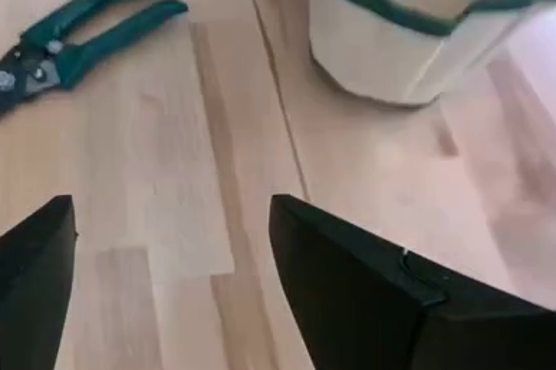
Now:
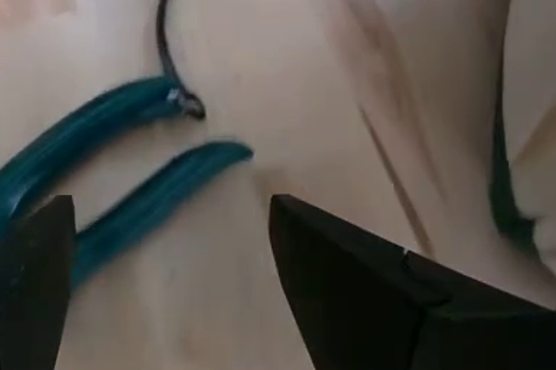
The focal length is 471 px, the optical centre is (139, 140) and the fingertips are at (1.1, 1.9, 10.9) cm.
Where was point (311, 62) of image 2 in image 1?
out of view
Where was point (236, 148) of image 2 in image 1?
[180, 4]
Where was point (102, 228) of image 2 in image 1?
[104, 39]
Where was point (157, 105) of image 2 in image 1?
out of view
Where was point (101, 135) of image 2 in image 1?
out of view
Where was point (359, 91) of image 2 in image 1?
out of view
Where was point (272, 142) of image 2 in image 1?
[200, 9]
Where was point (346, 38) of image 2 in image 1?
out of view
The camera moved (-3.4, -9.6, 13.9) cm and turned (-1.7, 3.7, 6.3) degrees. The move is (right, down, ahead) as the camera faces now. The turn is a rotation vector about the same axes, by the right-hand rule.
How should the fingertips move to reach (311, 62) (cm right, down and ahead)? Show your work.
Same point in image 1: out of view, so can't triangulate
Estimated depth ~ 16.8 cm
Right of the camera = (x - centre x) * depth / focal length = (311 - 139) * 16.8 / 471 = 6.1 cm
Down from the camera = (y - centre y) * depth / focal length = (62 - 140) * 16.8 / 471 = -2.8 cm
Offset = (right, down, depth) - fingertips = (6.1, -2.8, 16.8) - (1.1, 1.9, 10.9) = (5.0, -4.7, 5.9) cm
Between the fingers? no
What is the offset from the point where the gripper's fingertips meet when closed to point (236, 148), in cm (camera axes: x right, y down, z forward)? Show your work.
Same point in image 1: (180, 4)
Lens distortion: small
Corrected for the turn = (180, 4) rotated by (1.7, -3.7, -6.3) degrees = (134, -13)
Disparity in y = -13 - 148 = -161 px
Pixels from centre = -13 - 140 = -153 px
Depth = (focal length * move down - pixels from centre * move ahead) / disparity = (471 * (-9.6) - (-153) * 13.9) / (-161) = (-4521.6 - (-2126.7)) / (-161) = -2394.9 / (-161) = 14.9 cm
Right of the camera = (x - centre x) * depth / focal length = (236 - 139) * 14.9 / 471 = 3.1 cm
Down from the camera = (y - centre y) * depth / focal length = (148 - 140) * 14.9 / 471 = 0.3 cm
Offset = (right, down, depth) - fingertips = (3.1, 0.3, 14.9) - (1.1, 1.9, 10.9) = (2.0, -1.6, 4.0) cm
Between the fingers? no
